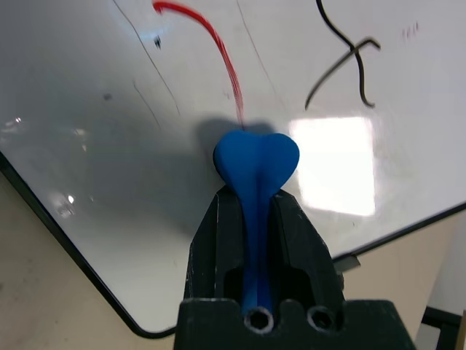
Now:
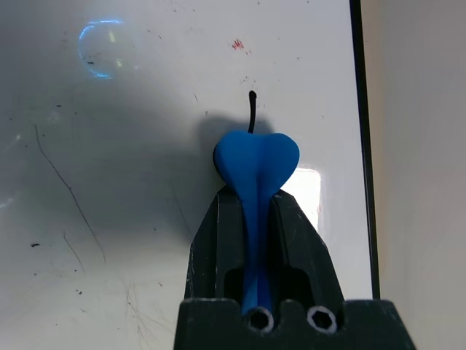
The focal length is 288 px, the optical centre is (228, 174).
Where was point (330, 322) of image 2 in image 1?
on the gripper
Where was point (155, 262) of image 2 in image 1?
[225, 114]
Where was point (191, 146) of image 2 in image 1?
moved
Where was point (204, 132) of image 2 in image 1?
moved
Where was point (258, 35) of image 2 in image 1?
out of view
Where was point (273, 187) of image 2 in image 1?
on the gripper
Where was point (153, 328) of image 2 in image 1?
hidden
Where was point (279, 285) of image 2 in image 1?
on the gripper
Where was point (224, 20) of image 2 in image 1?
out of view
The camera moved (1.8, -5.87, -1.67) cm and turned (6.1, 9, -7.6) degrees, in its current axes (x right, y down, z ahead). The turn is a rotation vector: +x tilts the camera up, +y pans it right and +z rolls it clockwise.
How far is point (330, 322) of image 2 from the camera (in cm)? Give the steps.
Same point in image 1: it moves with the camera, so can't triangulate
Depth by eye ~ 6.2 cm
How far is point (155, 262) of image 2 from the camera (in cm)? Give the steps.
Same point in image 1: (225, 114)
Lens distortion: small
Corrected for the turn = (225, 114) rotated by (-6.1, -9, 7.6) degrees = (186, 142)
Parallax in y = 142 - 262 = -120 px
Pixels from centre = 142 - 174 = -32 px
Depth = (focal length * move down - pixels from centre * move ahead) / parallax = (288 * (-5.87) - (-32) * (-1.67)) / (-120) = (-1690.56 - 53.44) / (-120) = -1744 / (-120) = 14.5 cm
